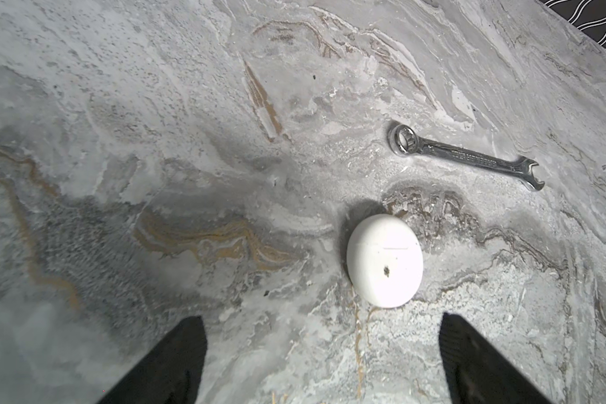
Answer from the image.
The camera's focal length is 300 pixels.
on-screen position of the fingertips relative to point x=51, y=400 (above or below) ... above
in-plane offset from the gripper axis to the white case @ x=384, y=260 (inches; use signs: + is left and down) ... [-1.4, 1.3]
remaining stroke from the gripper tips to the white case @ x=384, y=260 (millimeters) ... 66
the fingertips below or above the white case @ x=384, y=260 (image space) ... below
